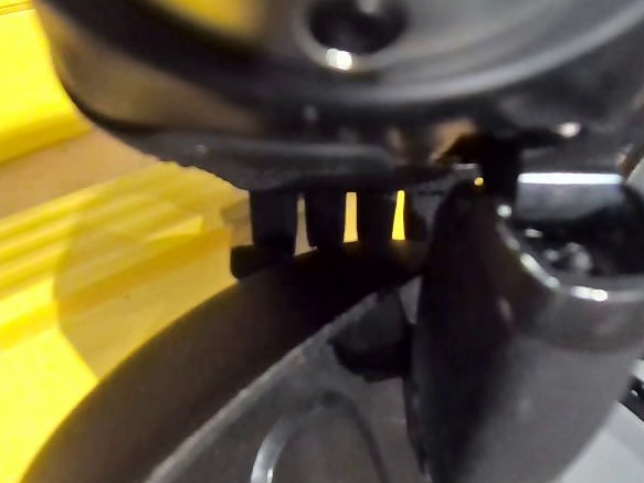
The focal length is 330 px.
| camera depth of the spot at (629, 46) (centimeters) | 4.0 |
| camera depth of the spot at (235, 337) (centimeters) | 6.3 |
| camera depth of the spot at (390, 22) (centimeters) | 4.0 |
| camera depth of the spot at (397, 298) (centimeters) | 7.1 |
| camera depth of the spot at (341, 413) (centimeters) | 7.6 |
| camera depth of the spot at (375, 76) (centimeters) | 4.3 |
